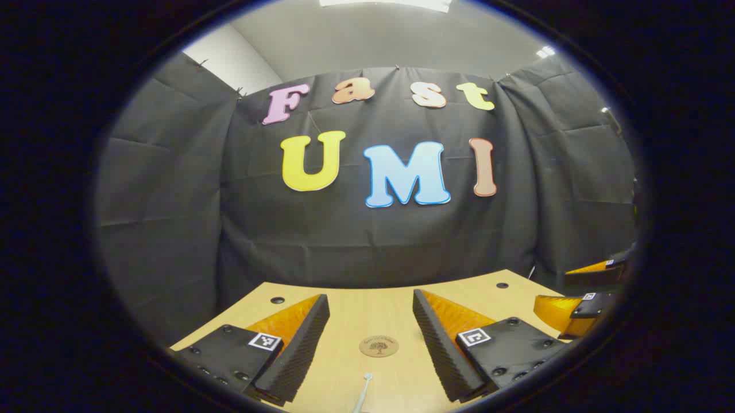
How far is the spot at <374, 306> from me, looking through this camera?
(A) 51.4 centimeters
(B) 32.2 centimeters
A
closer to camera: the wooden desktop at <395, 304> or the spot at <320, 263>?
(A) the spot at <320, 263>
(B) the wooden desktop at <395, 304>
B
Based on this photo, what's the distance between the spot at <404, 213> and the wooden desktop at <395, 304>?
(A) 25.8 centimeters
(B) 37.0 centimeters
B
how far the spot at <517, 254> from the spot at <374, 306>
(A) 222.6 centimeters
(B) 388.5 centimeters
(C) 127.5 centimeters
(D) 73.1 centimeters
D
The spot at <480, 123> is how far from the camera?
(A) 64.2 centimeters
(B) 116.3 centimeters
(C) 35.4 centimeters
A
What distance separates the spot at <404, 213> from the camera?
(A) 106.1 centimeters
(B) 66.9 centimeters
B
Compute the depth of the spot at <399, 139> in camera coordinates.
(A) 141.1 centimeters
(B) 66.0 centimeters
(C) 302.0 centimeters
B
